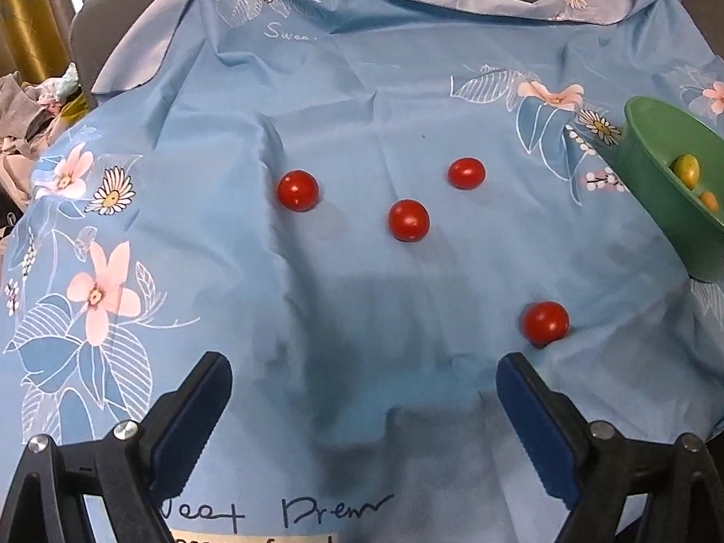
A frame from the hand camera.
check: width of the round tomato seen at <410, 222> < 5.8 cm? Yes.
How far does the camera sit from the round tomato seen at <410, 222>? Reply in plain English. Looks like 23.5 cm.
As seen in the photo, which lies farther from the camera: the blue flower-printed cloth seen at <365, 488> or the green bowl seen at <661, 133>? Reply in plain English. The green bowl is further away.
